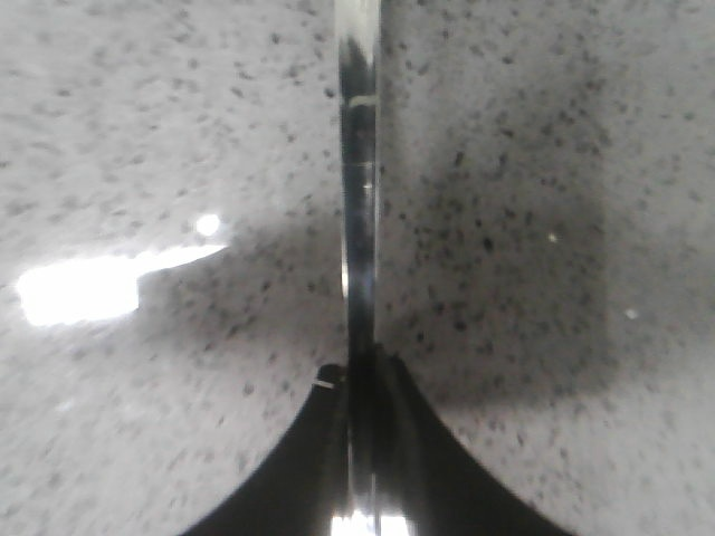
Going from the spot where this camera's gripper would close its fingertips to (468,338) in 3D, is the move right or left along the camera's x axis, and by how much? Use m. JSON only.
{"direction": "right", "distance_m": 0.024}

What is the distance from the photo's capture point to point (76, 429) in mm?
133

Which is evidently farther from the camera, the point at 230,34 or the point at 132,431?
the point at 132,431

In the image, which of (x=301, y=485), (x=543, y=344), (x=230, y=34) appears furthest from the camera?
(x=543, y=344)

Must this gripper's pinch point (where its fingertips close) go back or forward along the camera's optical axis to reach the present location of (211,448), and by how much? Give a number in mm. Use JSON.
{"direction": "forward", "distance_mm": 19}

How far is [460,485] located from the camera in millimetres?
70

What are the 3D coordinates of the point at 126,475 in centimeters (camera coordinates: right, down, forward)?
(-5.6, 5.4, 13.7)

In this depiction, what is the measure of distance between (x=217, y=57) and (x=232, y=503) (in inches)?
3.28

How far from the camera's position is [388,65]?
11.3 centimetres

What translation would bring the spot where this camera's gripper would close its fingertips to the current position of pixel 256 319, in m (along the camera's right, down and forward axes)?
(-0.026, -0.017, 0.011)

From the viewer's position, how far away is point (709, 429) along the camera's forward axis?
139 mm

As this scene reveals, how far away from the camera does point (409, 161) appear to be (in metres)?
0.12

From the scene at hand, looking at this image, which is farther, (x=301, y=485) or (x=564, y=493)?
(x=564, y=493)

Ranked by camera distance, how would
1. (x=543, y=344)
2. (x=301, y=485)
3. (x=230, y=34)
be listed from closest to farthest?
(x=301, y=485) → (x=230, y=34) → (x=543, y=344)

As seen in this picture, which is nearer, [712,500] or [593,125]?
[593,125]

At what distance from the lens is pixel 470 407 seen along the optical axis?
135 millimetres

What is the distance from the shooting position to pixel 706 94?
0.385 ft

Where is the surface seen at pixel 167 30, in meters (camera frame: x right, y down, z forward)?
(-0.037, -0.044, 0.110)

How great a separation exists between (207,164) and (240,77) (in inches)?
0.76

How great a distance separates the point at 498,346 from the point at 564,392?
2.1 centimetres

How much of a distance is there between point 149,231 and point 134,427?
49 millimetres

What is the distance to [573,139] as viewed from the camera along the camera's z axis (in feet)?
0.39

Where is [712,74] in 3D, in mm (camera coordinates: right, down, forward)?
(75, -38, 116)

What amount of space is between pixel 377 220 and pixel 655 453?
9.4cm

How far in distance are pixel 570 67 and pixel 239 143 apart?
7.1 cm

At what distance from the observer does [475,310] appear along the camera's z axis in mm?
129

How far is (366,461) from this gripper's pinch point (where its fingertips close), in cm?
1.7
